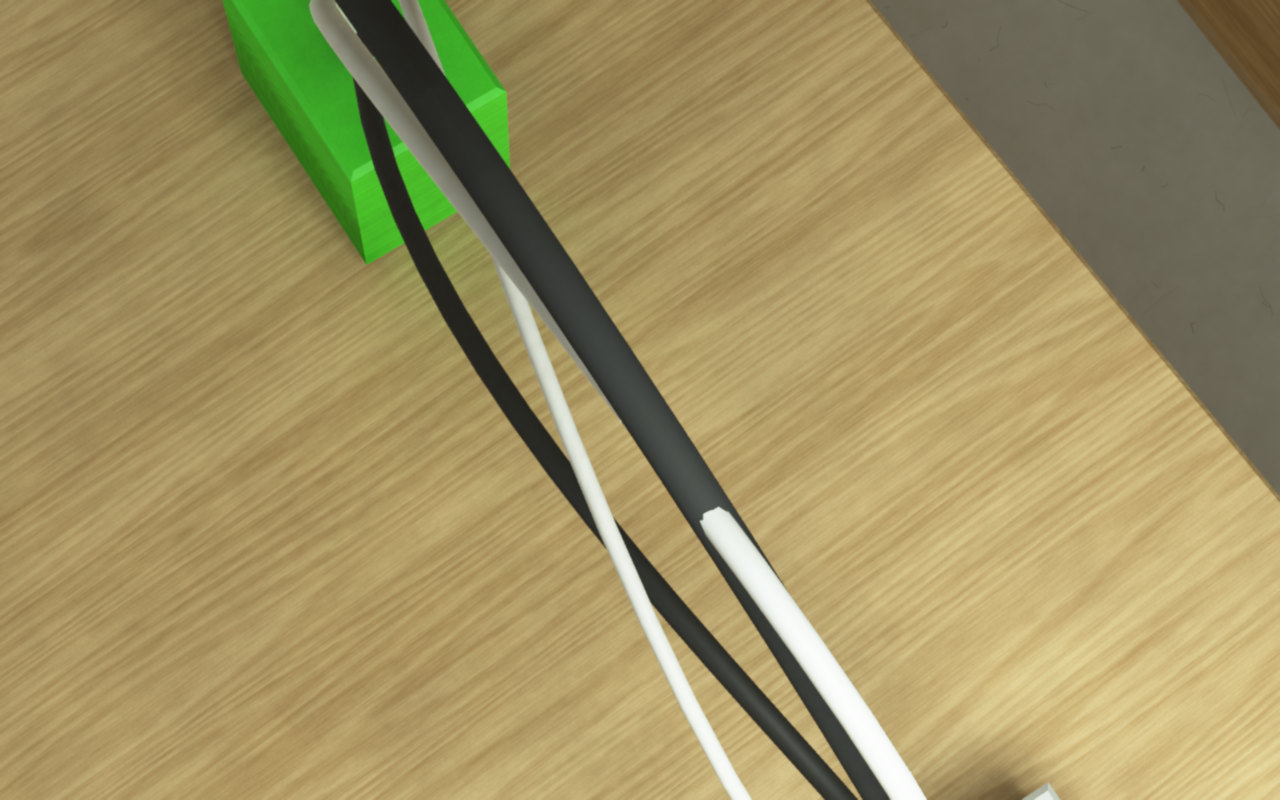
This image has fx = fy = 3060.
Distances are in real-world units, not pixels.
The spot at (718, 543) and the spot at (417, 173) are 283 millimeters apart.
Straight-line distance, the spot at (1110, 394) to the spot at (341, 161): 244 millimeters.
When the spot at (718, 543) and the spot at (1166, 74) are compared by camera distance, the farther is the spot at (1166, 74).
Measured from the camera, the spot at (254, 743) is 888 millimeters away.
From the camera's viewpoint, the farther of the spot at (417, 173) and the spot at (1049, 61) is the spot at (1049, 61).
